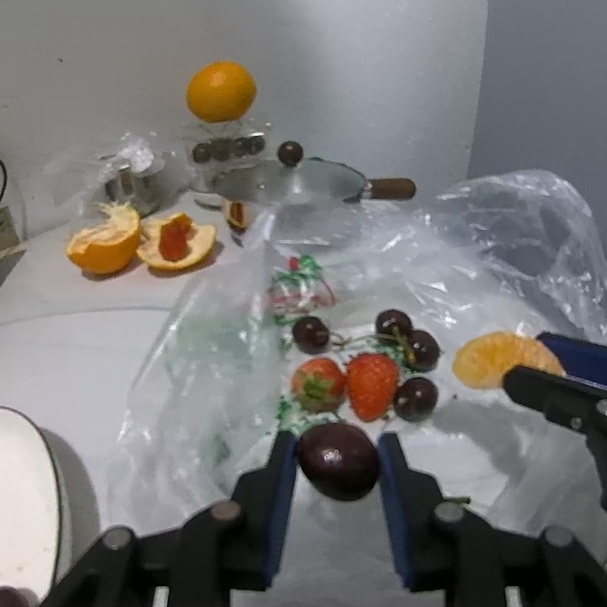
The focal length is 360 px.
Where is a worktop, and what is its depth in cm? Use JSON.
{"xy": [59, 327], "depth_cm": 27.6}
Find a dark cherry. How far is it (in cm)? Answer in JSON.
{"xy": [338, 460], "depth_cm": 10.6}
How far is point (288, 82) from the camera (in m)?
0.49
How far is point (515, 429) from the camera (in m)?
0.21
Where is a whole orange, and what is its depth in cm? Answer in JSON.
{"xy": [221, 91], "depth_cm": 35.0}
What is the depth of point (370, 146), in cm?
63.5
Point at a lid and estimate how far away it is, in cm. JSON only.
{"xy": [291, 181], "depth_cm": 38.3}
